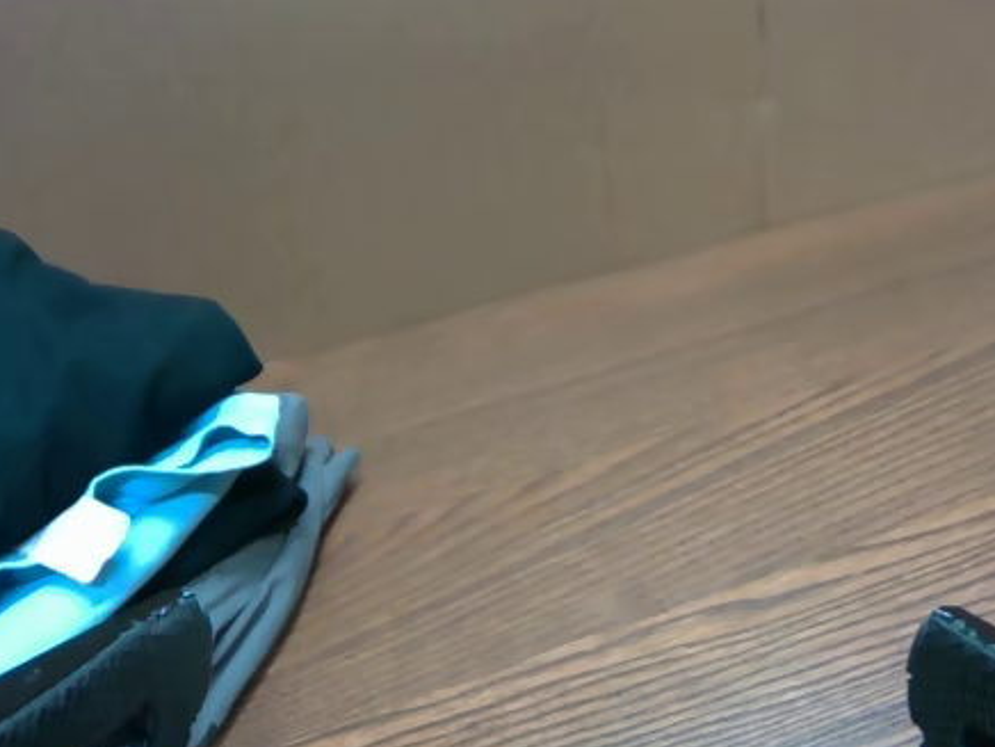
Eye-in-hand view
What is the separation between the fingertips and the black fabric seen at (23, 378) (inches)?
I'd put it at 10.8 inches.
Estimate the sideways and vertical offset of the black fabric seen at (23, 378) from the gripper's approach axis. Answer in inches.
Move 8.0 inches left and 2.0 inches down.
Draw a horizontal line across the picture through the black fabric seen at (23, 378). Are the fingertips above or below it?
In the picture, the fingertips are below the black fabric seen at (23, 378).
